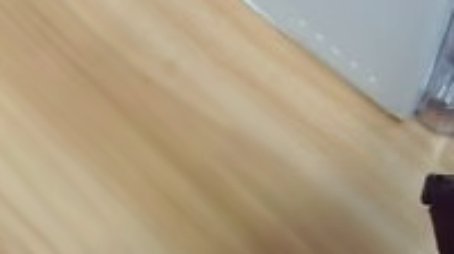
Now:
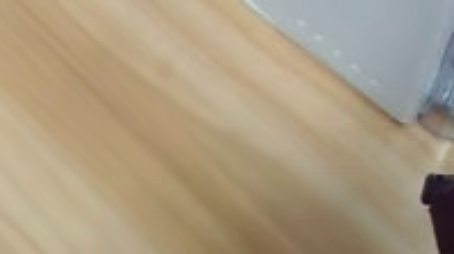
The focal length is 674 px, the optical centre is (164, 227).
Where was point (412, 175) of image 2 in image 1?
[410, 172]
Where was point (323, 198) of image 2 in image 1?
[323, 191]
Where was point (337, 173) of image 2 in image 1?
[336, 168]
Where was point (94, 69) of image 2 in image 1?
[100, 68]
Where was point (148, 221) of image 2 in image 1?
[153, 213]
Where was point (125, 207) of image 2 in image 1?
[131, 200]
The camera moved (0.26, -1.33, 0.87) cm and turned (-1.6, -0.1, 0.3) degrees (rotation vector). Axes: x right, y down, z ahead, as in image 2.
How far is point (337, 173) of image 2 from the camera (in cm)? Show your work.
Match in image 1: (336, 168)
Lens distortion: small
Corrected for the turn = (336, 168) rotated by (1.6, 0.1, -0.3) degrees = (337, 148)
Shift in y = 148 - 173 = -25 px
Pixels from centre = 148 - 227 = -79 px
Depth = (focal length * move down - pixels from centre * move ahead) / shift = (674 * (-1.33) - (-79) * 0.87) / (-25) = (-896.42 - (-68.73)) / (-25) = -827.69 / (-25) = 33.1 cm
